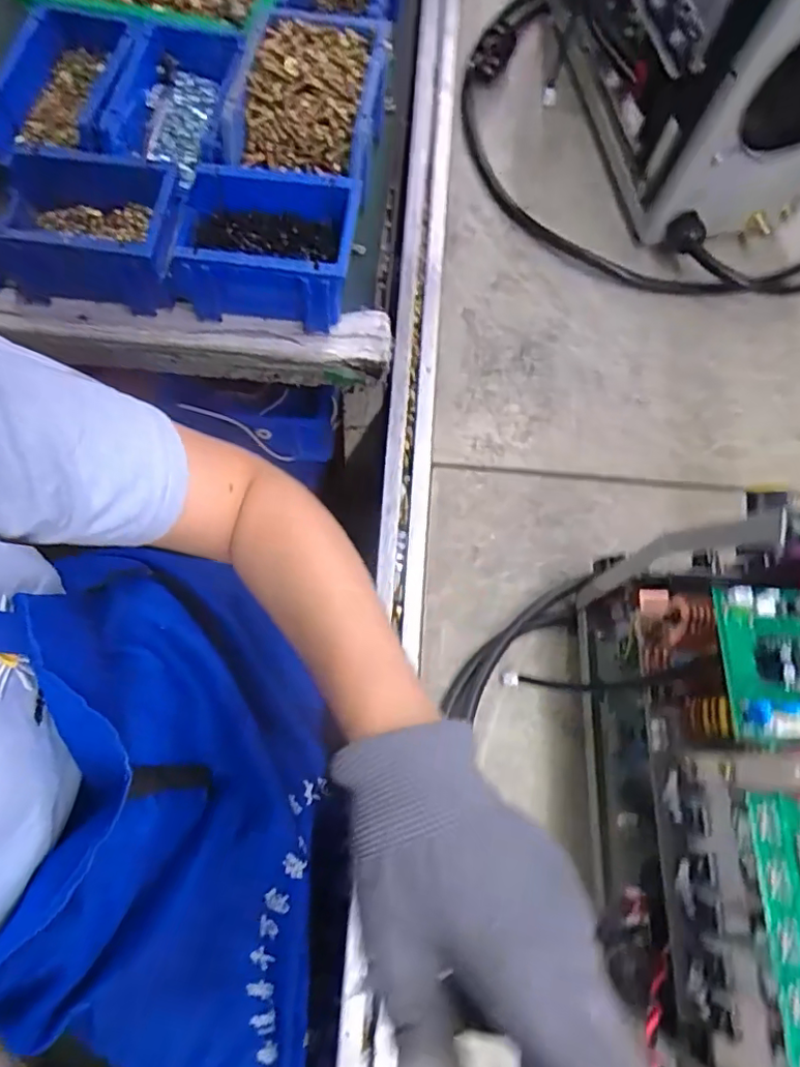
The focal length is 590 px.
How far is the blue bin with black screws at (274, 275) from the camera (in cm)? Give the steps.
Edge pixels: (176, 233), (351, 256)
Physical size: about 15.1 cm
Apparent size = sqrt((351 - 176)^2 + (256 - 233)^2) = 177 px
Distance from the camera = focal length * physical size / apparent size = 590 * 15.1 / 177 = 50.3 cm
